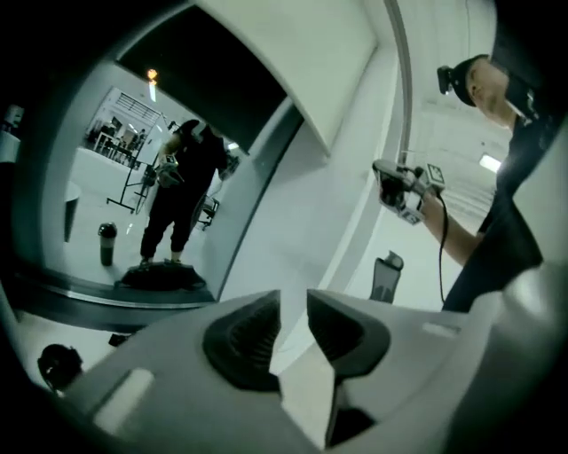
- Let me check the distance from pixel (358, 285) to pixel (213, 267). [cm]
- approximately 233.5 cm
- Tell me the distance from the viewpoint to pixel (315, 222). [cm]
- approximately 36.9 cm
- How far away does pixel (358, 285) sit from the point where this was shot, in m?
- approximately 2.059 m
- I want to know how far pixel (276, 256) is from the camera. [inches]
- approximately 16.1 in
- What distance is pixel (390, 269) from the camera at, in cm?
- approximately 118.0 cm
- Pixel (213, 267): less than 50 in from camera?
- yes
